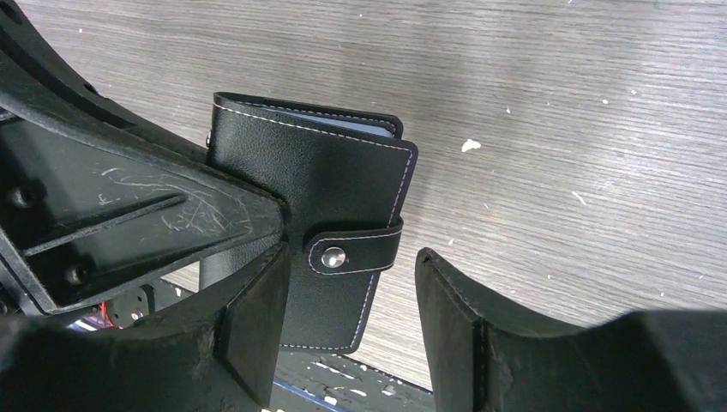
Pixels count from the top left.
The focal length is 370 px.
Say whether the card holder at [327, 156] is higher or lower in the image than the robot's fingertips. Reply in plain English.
In the image, the card holder at [327, 156] appears higher than the robot's fingertips.
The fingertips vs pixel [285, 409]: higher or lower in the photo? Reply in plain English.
In the photo, the fingertips appear higher than pixel [285, 409].
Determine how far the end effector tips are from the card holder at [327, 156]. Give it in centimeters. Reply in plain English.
The distance from the fingertips to the card holder at [327, 156] is 4.1 cm.
